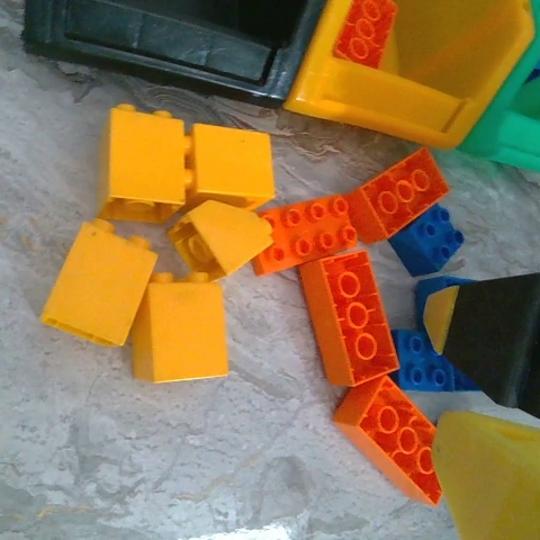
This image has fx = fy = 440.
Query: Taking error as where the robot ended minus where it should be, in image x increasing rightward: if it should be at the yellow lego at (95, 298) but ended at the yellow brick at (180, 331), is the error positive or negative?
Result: Positive.
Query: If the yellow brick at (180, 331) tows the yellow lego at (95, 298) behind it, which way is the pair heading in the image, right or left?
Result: Right.
